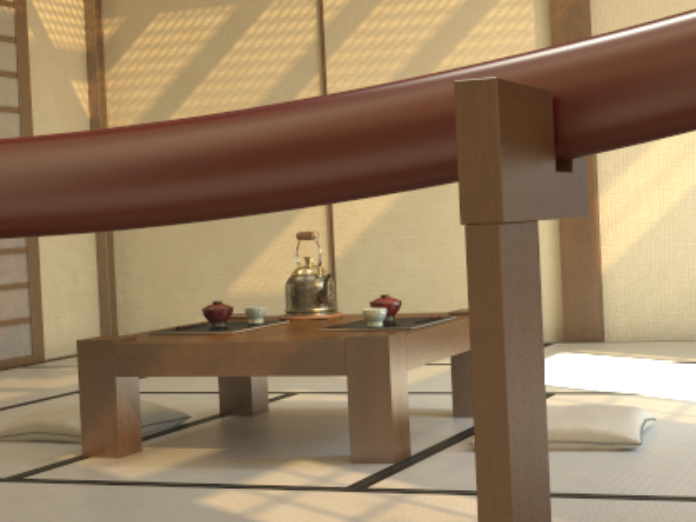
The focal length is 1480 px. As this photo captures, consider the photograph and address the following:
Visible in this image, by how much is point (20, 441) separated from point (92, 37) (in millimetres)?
4060

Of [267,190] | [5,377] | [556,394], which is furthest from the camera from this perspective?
[5,377]

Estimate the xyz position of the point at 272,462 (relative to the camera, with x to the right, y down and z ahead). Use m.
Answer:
(-0.21, 0.56, 4.15)

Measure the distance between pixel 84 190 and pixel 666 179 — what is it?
262 inches

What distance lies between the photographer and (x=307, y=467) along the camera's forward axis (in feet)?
13.2

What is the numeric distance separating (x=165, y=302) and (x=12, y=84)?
5.12 ft

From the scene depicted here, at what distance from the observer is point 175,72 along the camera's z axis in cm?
834

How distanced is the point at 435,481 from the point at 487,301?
3.15 metres

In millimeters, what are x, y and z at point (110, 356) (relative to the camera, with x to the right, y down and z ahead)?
(-699, 279, 4370)

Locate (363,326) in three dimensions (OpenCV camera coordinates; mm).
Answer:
(48, 196, 4468)

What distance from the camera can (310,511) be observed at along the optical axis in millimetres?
3436

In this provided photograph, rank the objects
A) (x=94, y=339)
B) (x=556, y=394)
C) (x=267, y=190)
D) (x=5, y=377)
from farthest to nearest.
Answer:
(x=5, y=377) > (x=556, y=394) > (x=94, y=339) > (x=267, y=190)

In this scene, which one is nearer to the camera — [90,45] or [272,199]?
[272,199]

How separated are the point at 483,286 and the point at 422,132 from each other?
0.45ft

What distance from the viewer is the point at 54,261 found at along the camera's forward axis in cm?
809

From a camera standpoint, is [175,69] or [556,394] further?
[175,69]

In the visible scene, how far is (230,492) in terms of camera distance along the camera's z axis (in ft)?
12.2

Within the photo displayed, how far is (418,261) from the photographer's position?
25.6 feet

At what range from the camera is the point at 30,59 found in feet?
26.1

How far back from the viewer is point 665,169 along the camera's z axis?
7253 millimetres

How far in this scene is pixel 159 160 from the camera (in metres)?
0.82

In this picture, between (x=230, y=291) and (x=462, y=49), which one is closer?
(x=462, y=49)

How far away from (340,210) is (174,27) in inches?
57.2
